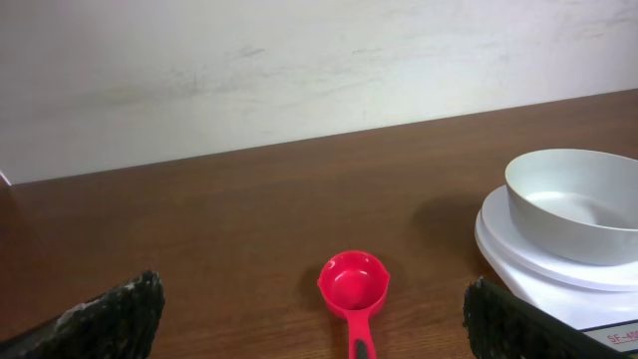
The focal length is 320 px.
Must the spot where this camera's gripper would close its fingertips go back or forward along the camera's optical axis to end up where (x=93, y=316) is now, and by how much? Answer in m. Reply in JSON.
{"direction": "back", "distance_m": 0.028}

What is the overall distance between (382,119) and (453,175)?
0.703 ft

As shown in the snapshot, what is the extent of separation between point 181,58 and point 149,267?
1.160ft

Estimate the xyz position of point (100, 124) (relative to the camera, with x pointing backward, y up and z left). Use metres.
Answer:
(-0.586, 0.102, 0.401)

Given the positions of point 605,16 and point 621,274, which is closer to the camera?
point 621,274

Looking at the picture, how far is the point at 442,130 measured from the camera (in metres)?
0.580

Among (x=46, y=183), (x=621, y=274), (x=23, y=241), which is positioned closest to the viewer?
(x=621, y=274)

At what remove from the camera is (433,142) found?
21.34 inches

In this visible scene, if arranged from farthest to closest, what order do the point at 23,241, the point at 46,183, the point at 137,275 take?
the point at 46,183, the point at 23,241, the point at 137,275

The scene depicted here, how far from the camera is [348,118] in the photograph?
616 millimetres

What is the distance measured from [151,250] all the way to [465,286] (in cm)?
35.1

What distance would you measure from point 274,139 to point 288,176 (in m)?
0.146

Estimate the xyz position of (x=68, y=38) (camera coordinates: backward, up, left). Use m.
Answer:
(-0.513, 0.227, 0.403)

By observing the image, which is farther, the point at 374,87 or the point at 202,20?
the point at 374,87

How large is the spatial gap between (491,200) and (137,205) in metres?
0.480

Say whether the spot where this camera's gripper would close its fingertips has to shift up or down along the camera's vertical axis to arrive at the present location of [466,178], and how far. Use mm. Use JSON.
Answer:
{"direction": "up", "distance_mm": 37}

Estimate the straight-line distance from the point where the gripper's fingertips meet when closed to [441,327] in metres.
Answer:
0.211

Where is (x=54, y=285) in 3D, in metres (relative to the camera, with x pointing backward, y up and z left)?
(-0.359, -0.118, 0.298)

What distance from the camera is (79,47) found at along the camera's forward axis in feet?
1.707

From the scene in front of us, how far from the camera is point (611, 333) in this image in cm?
21.9

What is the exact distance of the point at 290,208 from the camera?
431mm

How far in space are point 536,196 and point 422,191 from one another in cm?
13.4

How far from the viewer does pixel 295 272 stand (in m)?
0.332

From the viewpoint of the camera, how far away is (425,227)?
1.197 feet

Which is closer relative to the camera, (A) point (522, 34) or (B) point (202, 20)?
(B) point (202, 20)

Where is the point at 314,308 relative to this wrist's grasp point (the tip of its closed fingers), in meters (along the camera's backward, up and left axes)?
(-0.197, -0.082, 0.004)

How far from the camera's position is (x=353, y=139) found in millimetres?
595
